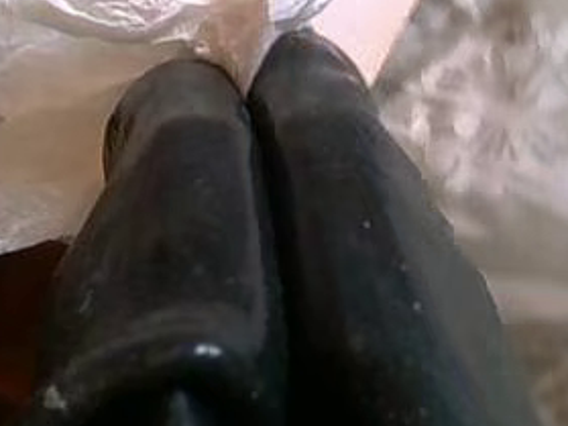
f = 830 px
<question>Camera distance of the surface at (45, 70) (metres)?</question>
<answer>0.107m</answer>
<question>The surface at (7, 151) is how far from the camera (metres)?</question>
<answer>0.117m</answer>
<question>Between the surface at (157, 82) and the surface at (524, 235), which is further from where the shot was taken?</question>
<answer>The surface at (524, 235)</answer>
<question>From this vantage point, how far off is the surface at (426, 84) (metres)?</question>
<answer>0.247m</answer>
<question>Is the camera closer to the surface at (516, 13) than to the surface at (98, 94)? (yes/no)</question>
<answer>No</answer>
